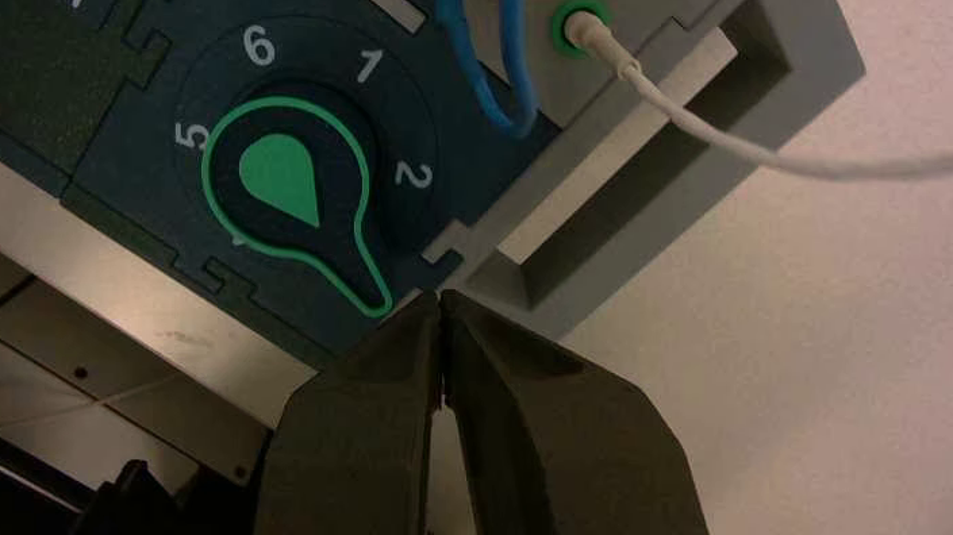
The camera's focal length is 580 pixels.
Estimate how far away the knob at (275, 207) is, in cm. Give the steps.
Real span ~ 4.0 cm
Edges: (214, 215), (371, 195)
Apparent span = sqrt((371 - 214)**2 + (215 - 195)**2) = 158 px
Distance from the camera = focal length * real span / apparent span = 580 * 4.0 / 158 = 14.7 cm
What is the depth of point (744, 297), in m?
0.268
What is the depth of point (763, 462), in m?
0.308
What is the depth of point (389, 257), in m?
0.171
